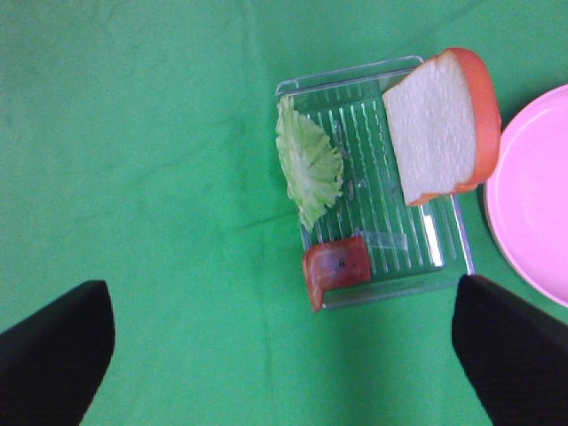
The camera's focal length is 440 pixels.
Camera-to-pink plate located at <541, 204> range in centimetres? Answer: 40.6 centimetres
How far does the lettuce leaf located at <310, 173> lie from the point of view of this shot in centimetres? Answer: 40.7 centimetres
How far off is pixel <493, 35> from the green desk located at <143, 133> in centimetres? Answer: 35.6 centimetres
